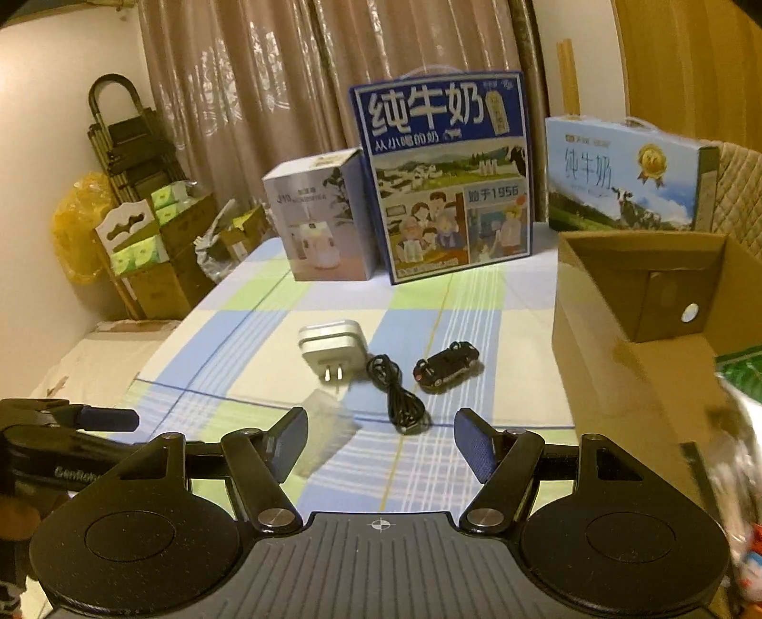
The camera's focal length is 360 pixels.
- Say which is nearer to the lens: the brown cardboard box located at (x=636, y=368) or the white plug adapter located at (x=334, y=349).
- The brown cardboard box.
- Give the true size of the black toy car located at (x=437, y=370) along its longest axis. No need to be exact.
- Approximately 65 mm.
